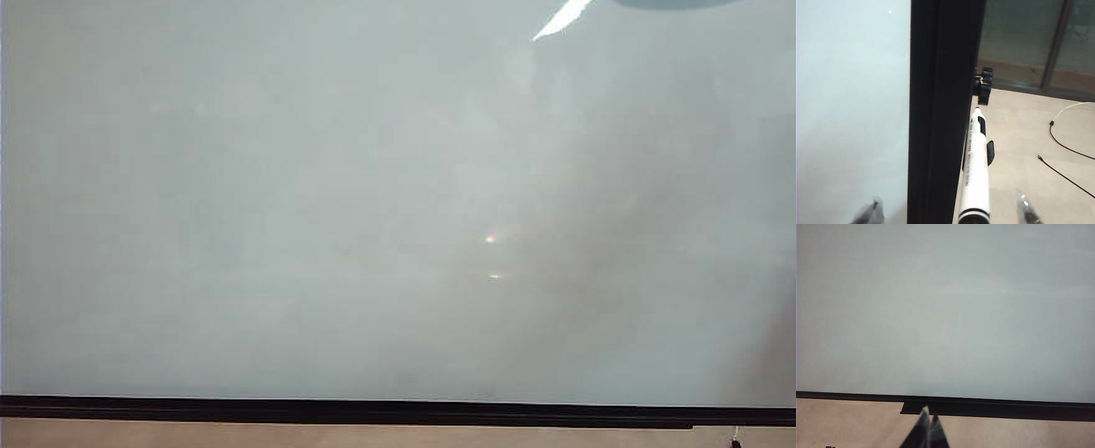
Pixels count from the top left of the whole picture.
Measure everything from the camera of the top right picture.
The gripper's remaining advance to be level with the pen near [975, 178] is 3.5 centimetres.
